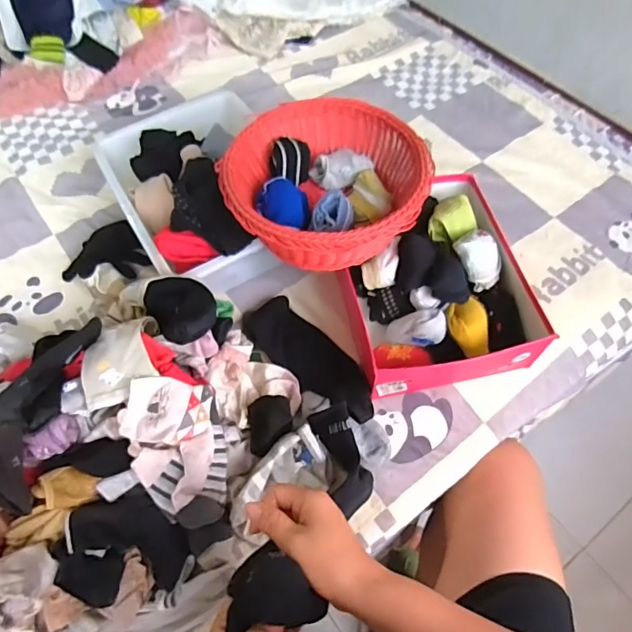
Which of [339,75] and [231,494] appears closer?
[231,494]

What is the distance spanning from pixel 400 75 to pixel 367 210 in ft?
1.800

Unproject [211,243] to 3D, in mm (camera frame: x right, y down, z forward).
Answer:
(-152, -105, 665)

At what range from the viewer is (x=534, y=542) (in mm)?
560

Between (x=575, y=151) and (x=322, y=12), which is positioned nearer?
(x=575, y=151)

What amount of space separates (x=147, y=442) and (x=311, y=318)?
0.306 meters

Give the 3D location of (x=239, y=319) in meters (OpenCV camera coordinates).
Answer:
(-0.122, 0.006, 0.734)

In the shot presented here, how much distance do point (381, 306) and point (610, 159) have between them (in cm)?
59.2

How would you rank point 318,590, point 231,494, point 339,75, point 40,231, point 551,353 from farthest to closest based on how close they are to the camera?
point 339,75, point 40,231, point 551,353, point 231,494, point 318,590

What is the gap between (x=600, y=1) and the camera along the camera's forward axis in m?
1.303

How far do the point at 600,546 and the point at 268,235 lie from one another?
95.1cm

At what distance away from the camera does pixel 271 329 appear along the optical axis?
706 mm

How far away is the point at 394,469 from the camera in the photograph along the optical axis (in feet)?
2.016

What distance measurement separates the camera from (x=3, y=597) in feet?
1.515

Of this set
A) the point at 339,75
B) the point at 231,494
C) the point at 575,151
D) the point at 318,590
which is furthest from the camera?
the point at 339,75

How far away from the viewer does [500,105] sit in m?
0.980

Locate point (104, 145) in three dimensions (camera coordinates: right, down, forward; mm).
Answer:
(-354, -285, 769)

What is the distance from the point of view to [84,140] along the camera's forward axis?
3.046 ft

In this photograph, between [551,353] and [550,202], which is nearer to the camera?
[551,353]

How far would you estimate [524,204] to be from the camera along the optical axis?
32.91 inches

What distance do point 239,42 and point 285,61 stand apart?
0.116 meters

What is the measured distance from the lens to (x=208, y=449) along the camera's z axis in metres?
0.546

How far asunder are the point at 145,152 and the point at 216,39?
0.469 metres
